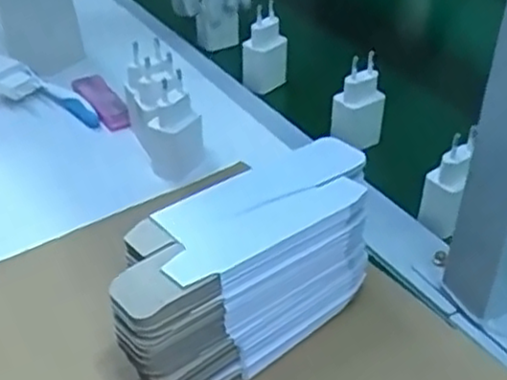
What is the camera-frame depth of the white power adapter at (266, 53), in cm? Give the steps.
Edge pixels: (269, 0), (269, 92)
Actual size parallel to the image plane ≈ 8.8 cm
Size in pixels = 92 - 0 = 92 px
Focal length ≈ 730 px
Distance = focal length * actual size / size in pixels = 730 * 8.8 / 92 = 69.8 cm
